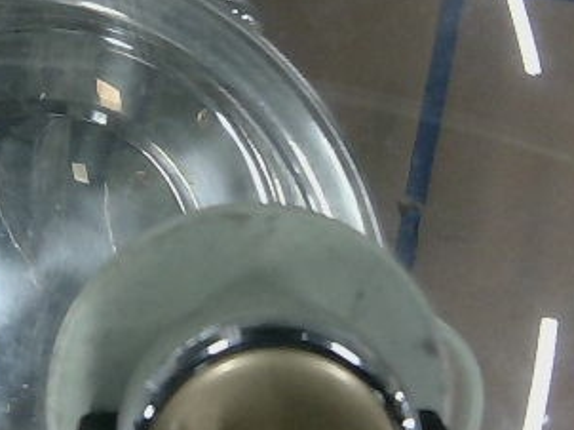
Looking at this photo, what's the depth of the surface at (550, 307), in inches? The camera is 16.9 in from the surface at (550, 307).
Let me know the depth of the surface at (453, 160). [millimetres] Looks like 415 mm.
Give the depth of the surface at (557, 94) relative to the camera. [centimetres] Roughly 41.6 cm.
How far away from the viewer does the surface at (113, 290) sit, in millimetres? Depth: 160 mm.
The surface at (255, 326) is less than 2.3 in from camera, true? No.
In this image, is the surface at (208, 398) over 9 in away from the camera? No.
